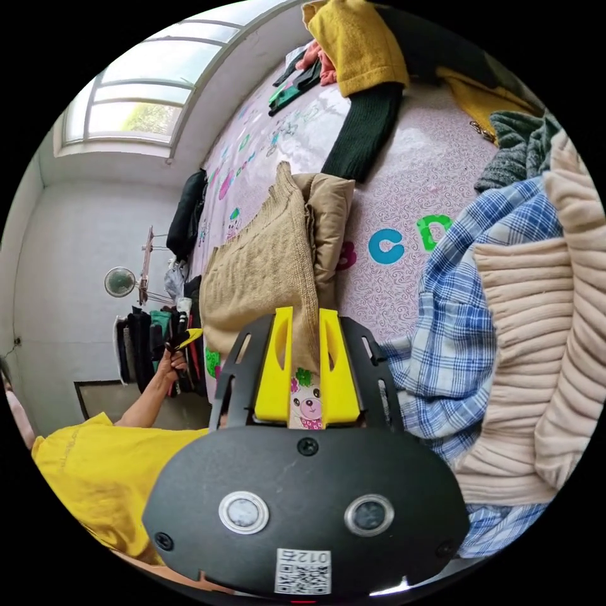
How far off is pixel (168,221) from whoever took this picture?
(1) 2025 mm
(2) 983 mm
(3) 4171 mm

1

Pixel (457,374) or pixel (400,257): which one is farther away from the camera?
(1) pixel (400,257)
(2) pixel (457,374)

1

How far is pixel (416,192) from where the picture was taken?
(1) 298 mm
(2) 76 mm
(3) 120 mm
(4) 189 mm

4

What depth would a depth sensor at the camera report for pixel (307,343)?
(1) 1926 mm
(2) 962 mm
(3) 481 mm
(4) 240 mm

4

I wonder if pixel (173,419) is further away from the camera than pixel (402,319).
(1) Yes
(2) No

1

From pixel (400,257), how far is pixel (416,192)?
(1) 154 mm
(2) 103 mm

2

